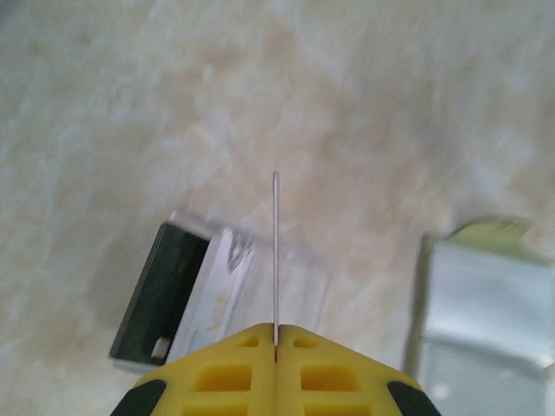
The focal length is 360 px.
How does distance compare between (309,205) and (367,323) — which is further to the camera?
(309,205)

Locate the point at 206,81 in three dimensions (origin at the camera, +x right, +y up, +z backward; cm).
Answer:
(-6.7, 12.0, -33.8)

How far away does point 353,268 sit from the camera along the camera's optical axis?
28.9cm

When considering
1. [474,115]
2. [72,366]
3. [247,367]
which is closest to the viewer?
[247,367]

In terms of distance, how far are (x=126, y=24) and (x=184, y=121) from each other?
0.424 ft

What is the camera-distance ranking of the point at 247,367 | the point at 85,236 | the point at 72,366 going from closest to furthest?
the point at 247,367 → the point at 72,366 → the point at 85,236

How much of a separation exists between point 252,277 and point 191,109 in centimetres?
16.4

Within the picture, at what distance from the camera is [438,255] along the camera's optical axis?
0.293 meters

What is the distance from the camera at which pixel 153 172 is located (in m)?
0.310

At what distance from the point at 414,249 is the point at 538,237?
0.107 m

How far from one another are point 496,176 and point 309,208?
0.170 meters

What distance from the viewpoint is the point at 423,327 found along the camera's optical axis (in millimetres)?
276

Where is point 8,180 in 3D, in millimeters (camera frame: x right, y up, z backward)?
(-233, 24, -305)

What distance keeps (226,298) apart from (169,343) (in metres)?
0.045

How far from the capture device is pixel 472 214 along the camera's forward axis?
30.5cm

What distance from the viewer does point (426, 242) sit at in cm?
29.7

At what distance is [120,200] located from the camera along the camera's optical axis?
0.989 ft

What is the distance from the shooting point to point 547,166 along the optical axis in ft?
1.048

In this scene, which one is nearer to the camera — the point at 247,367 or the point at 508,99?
the point at 247,367

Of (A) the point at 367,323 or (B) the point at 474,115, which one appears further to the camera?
(B) the point at 474,115

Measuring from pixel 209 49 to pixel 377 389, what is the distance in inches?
13.91

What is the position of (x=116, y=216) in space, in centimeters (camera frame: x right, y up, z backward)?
(-13.5, -0.7, -29.7)

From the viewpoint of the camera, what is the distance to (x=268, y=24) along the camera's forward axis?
0.360 m
